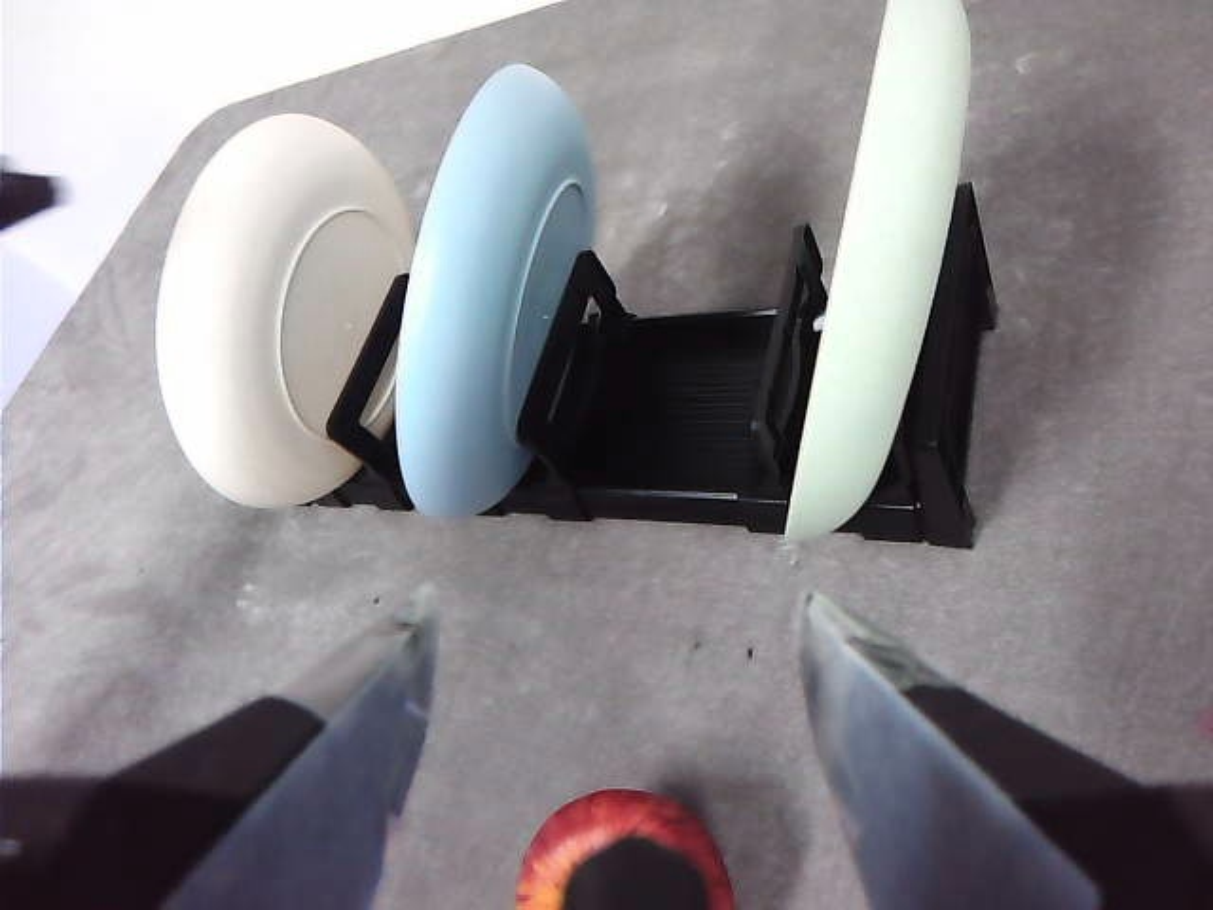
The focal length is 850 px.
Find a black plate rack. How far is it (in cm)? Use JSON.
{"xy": [685, 408], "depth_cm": 43.1}
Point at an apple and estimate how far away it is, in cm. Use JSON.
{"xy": [624, 852], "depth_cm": 27.5}
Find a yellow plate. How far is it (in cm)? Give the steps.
Location: (277, 361)
Edge pixels: (229, 500), (321, 120)
Span in the image = √((321 - 229)² + (500 - 120)²) = 391 px
True span ≈ 19.2 cm
Depth = focal length × true span / span in the image = 850 × 19.2 / 391 = 41.7 cm
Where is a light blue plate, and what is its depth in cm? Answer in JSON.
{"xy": [497, 285], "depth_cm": 30.6}
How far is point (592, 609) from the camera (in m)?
0.402
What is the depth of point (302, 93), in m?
0.869
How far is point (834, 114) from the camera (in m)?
0.499
